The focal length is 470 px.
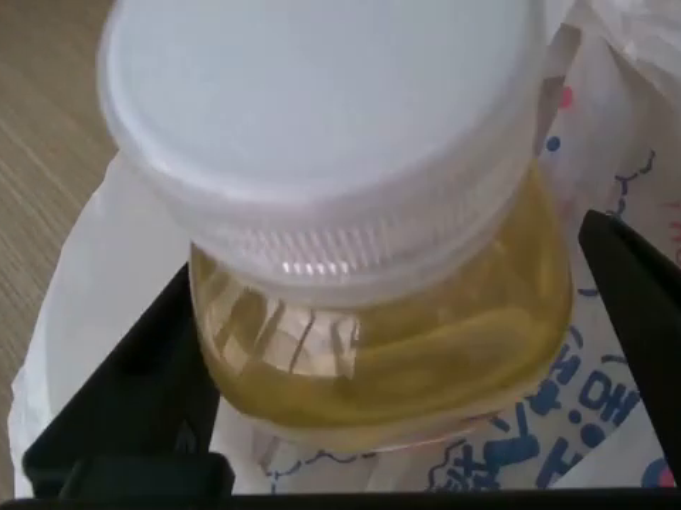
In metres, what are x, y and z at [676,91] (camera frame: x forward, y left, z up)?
(0.179, -0.138, 0.068)

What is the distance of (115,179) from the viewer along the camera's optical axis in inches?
6.14

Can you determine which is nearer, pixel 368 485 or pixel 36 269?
pixel 368 485

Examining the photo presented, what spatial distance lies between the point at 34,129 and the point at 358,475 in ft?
0.862

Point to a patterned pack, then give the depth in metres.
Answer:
(663,213), 0.187 metres

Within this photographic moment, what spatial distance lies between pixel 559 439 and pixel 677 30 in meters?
0.149

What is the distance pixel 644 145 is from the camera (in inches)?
7.65

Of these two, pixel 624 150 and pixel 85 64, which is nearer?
pixel 624 150

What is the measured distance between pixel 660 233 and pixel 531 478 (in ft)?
0.376

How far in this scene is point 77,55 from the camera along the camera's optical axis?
0.309 meters

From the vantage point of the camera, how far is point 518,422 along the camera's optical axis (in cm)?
16.6

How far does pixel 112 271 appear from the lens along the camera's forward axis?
14.2 centimetres

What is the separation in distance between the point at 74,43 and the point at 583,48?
30.8 centimetres

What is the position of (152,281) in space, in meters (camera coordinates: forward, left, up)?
(0.148, 0.057, -0.008)

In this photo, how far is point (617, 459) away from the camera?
0.452 feet

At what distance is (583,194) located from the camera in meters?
0.199

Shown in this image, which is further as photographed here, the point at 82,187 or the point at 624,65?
the point at 82,187

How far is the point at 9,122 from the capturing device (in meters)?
0.287
